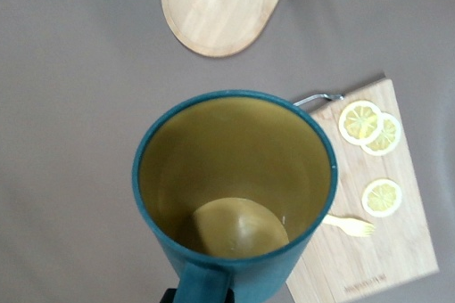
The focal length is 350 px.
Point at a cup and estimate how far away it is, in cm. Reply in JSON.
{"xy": [235, 170], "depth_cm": 19.9}
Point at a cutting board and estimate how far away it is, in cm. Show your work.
Pixel: (218, 13)
Endpoints: (164, 15), (269, 15)
Size in the image = 269 - 164 = 105 px
Real size: about 13.2 cm
Distance from the camera = focal length * real size / size in the image = 350 * 13.2 / 105 = 44.0 cm
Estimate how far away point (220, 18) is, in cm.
43.4
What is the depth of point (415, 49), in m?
0.454
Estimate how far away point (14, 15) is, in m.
0.441
